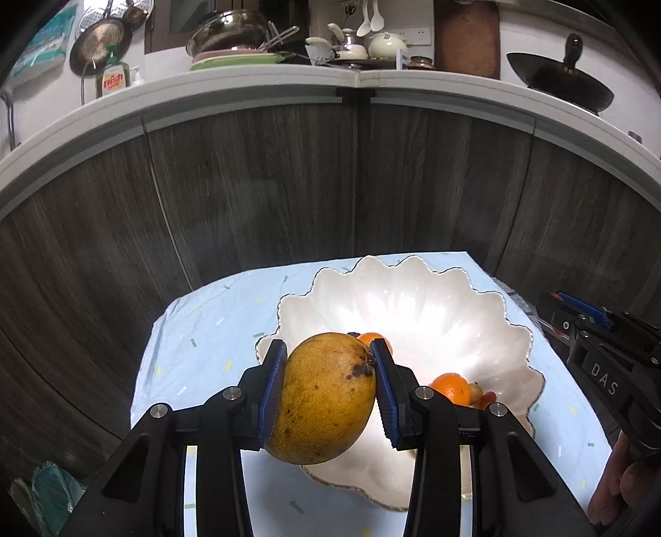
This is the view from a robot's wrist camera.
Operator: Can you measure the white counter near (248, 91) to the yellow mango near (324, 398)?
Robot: Roughly 43.9 cm.
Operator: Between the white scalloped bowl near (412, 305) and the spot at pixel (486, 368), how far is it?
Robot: Roughly 12.6 cm.
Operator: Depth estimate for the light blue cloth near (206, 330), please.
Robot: Roughly 31.0 cm.
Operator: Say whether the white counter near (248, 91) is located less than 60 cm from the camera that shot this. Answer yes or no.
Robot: Yes.
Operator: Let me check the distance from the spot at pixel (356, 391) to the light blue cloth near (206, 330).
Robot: Roughly 28.0 cm.
